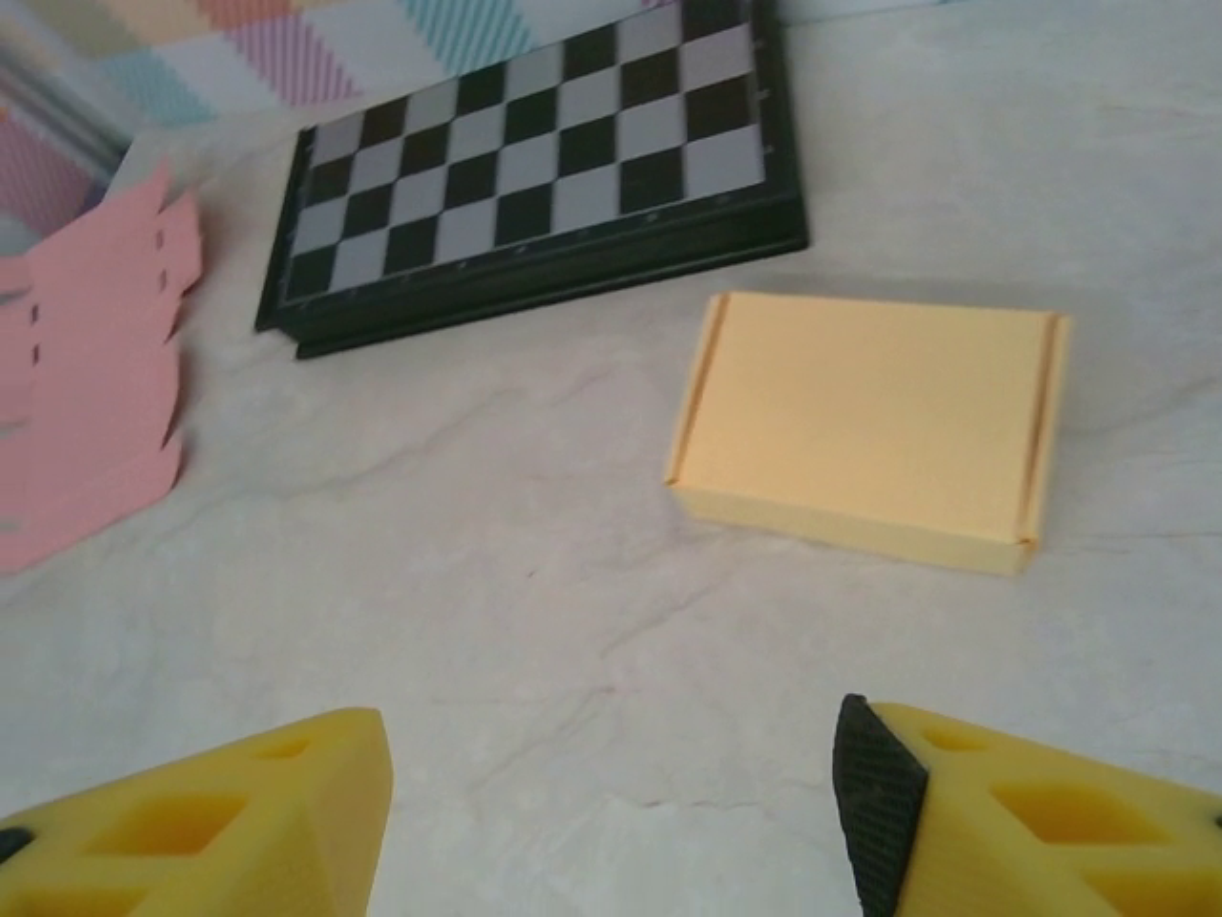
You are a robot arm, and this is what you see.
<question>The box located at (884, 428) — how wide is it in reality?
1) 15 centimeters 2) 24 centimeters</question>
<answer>1</answer>
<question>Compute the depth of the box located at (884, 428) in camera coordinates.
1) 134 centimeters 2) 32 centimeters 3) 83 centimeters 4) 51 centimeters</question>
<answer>2</answer>
